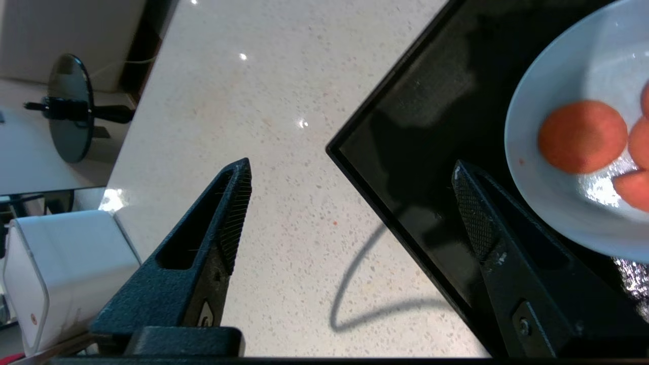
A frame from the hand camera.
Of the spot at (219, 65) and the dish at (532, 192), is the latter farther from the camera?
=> No
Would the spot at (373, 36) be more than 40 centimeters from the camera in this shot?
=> No
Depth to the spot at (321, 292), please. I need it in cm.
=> 33.0 centimeters
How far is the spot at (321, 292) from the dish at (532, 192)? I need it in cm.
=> 21.7 centimeters
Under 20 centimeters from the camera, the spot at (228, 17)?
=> No
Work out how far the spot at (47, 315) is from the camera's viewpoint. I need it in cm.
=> 42.2 centimeters
